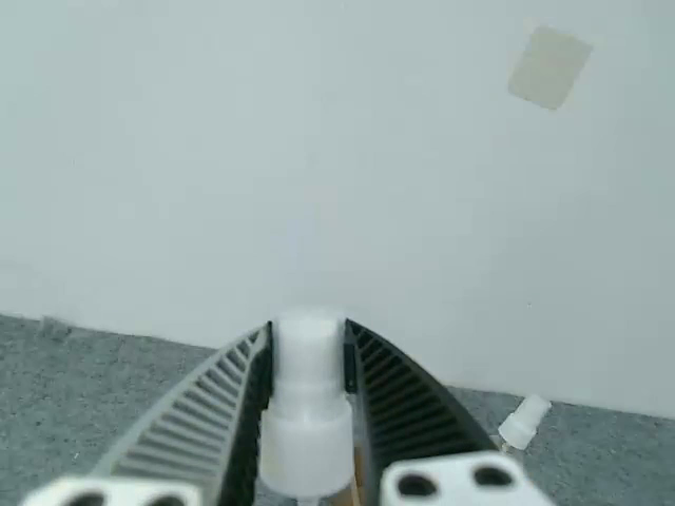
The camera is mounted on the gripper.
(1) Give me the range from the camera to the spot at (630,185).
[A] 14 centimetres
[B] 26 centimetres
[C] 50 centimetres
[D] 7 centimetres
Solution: [C] 50 centimetres
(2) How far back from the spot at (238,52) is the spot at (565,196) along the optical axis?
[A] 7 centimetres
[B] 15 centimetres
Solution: [A] 7 centimetres
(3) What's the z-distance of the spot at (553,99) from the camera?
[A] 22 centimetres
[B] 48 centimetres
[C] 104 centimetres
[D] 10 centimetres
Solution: [B] 48 centimetres
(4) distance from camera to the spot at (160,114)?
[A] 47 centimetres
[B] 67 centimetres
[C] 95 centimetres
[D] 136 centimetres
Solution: [A] 47 centimetres
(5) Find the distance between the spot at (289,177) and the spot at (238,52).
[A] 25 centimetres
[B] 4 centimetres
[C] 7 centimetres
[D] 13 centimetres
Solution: [D] 13 centimetres
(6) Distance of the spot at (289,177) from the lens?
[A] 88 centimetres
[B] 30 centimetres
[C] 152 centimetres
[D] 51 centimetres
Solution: [D] 51 centimetres
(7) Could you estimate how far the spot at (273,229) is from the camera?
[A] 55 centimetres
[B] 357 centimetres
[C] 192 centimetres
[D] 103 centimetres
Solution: [A] 55 centimetres
